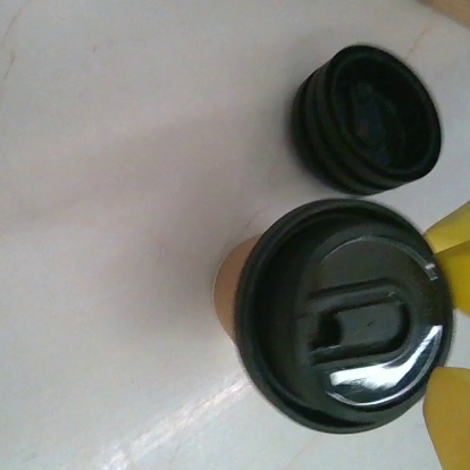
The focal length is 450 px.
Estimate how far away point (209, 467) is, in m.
0.24
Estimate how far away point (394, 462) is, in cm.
29.6
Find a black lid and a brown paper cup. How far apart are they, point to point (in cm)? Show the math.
Black lid: at (343, 318), depth ≈ 15.2 cm
Brown paper cup: at (221, 298), depth ≈ 24.4 cm
Offset in the image plane ≈ 3.6 cm
Depth offset = 24.4 − 15.2 = 9.2 cm
Distance = √(offset in the image plane² + depth offset²) = √(3.6² + 9.2²) = 9.9 cm
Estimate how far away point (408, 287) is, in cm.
16.4
